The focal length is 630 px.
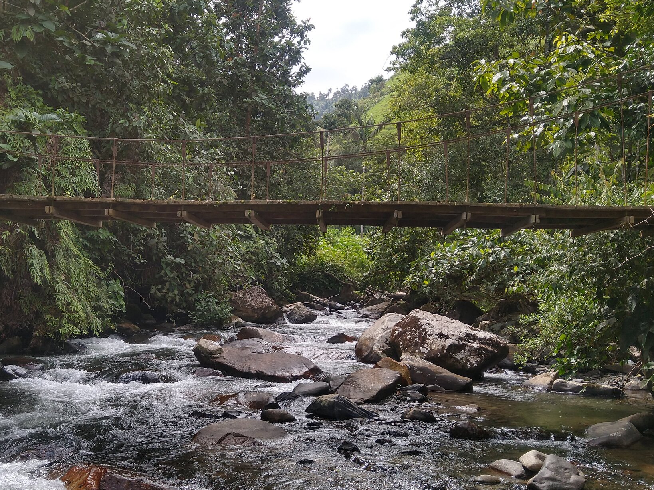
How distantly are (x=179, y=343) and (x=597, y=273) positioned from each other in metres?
6.81

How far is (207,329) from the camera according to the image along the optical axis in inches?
487

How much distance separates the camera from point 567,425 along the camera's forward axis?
20.8ft

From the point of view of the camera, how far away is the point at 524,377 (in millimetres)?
9057

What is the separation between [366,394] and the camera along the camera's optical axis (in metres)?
7.11

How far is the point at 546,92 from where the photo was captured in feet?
22.7

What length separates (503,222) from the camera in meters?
6.66

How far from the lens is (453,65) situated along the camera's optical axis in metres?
18.1

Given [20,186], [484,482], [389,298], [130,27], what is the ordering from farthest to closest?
[389,298], [130,27], [20,186], [484,482]

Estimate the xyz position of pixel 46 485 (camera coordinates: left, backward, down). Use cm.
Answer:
(203, -431, 175)

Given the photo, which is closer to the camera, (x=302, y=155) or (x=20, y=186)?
(x=20, y=186)

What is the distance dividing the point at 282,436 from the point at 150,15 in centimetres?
913

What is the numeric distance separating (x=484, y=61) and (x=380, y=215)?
8.26ft

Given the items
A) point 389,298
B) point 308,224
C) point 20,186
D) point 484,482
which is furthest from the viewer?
point 389,298

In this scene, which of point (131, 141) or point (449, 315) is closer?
point (131, 141)

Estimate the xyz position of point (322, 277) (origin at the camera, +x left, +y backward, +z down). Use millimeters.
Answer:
(195, -21133, 1100)

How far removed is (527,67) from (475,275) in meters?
4.44

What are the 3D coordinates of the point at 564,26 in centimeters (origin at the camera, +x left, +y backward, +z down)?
(-316, -887, -293)

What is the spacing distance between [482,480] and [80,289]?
7385 millimetres

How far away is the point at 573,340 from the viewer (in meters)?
7.28

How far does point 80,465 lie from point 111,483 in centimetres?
56

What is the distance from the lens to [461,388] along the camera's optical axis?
313 inches
